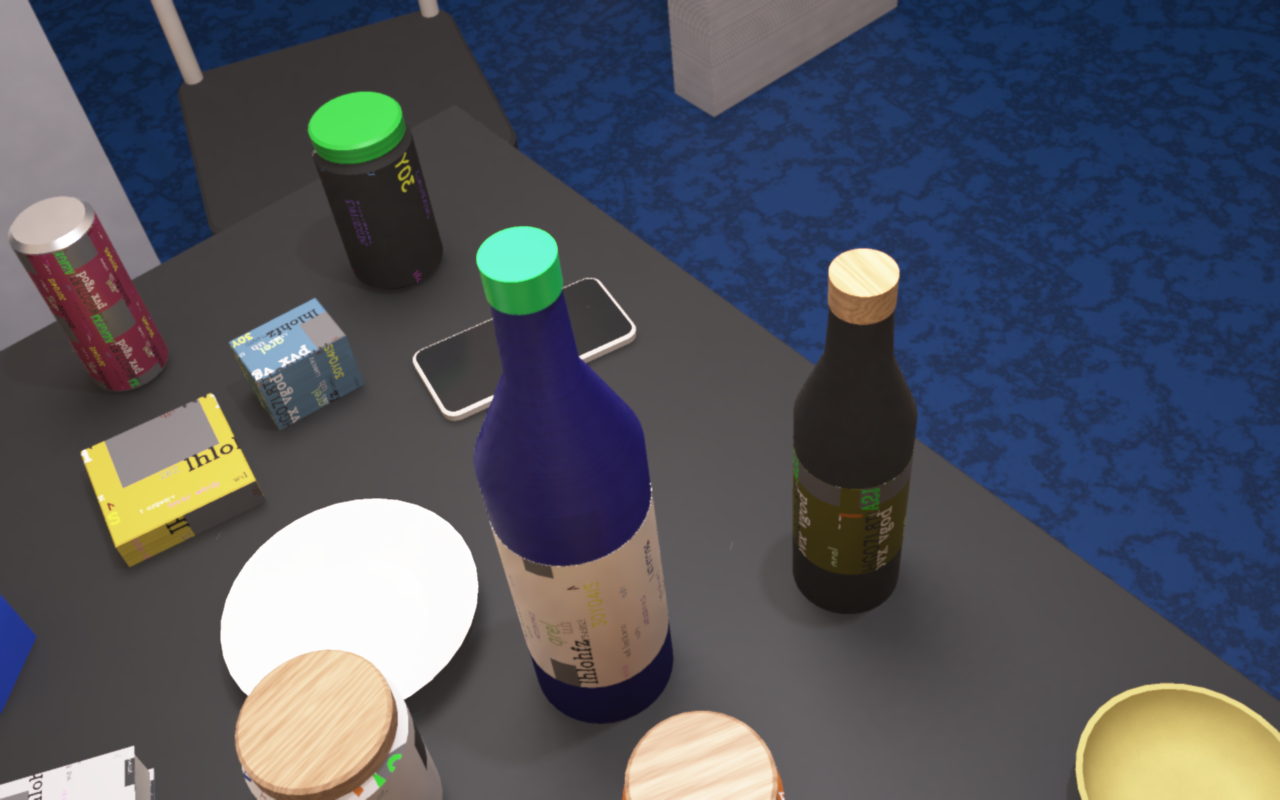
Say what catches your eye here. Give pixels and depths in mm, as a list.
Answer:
- plate [354, 593]: 732 mm
- bottle [569, 498]: 525 mm

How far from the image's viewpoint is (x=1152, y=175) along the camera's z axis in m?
2.292

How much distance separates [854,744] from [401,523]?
29.0 centimetres

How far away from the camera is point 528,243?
1.546ft

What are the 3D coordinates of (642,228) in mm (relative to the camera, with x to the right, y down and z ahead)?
(5, -316, 2319)

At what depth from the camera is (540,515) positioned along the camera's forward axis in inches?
20.84

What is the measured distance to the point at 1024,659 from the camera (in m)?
0.672

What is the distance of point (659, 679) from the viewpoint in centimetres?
66.6

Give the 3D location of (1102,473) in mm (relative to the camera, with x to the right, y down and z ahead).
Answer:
(686, 109, 1867)

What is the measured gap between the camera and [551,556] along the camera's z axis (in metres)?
0.551

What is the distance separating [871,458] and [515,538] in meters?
0.173

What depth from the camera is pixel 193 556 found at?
765 millimetres

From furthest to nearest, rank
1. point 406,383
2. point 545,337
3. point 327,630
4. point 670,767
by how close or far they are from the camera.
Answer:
point 406,383
point 327,630
point 670,767
point 545,337

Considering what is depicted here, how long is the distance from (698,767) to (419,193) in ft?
1.590

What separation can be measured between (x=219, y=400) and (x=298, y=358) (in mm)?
87

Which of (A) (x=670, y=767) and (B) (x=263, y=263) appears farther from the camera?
(B) (x=263, y=263)

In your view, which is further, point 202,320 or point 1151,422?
point 1151,422

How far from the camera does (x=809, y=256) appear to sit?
2.230m
